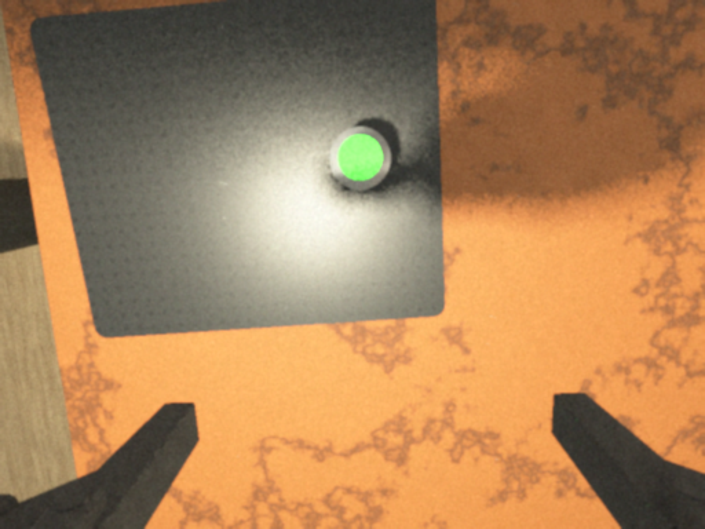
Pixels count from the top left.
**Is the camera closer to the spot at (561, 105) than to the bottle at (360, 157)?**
No.

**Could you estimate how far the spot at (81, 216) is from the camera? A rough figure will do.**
Around 41 centimetres.

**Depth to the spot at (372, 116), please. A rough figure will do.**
Around 39 centimetres.

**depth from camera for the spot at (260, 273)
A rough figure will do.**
Around 42 centimetres.

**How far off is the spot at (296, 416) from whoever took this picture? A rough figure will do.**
Around 46 centimetres.

